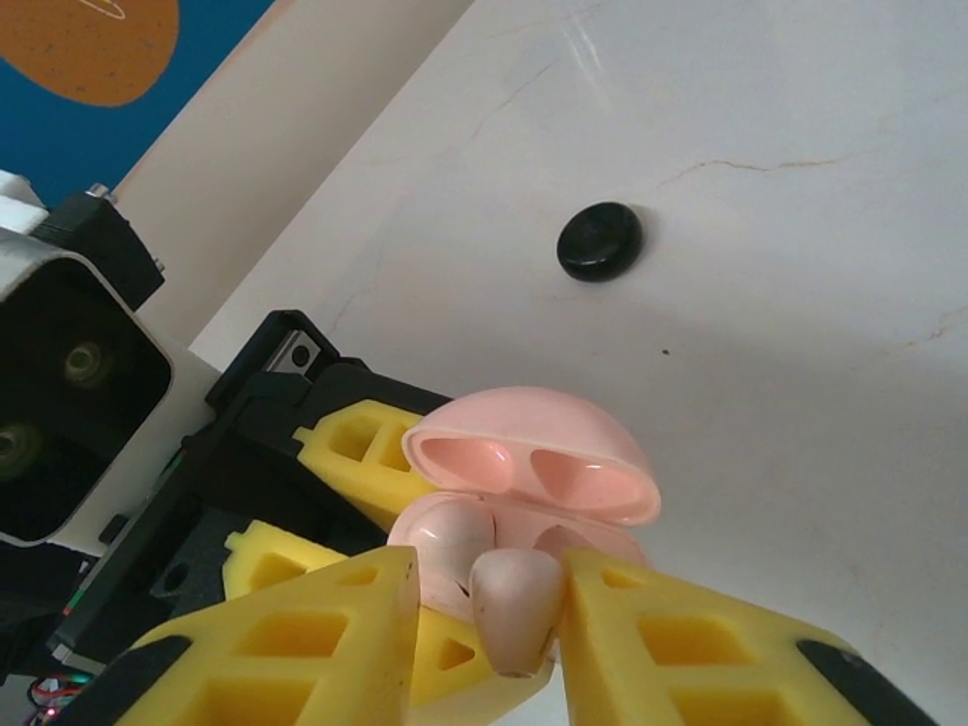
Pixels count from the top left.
the pale pink rounded charging case @ (560, 472) left/right of gripper	right
the pale pink rounded charging case @ (560, 472) up/down offset (gripper frame) (cm; count down as positive)	-0.8
TCP to the pale pink rounded charging case @ (560, 472) along tool axis (cm)	1.6
camera range to the pale pink earbud @ (516, 583) (cm)	7.8
the pale pink earbud @ (516, 583) L-R distance from jaws (cm; use signs: + is right)	0.3
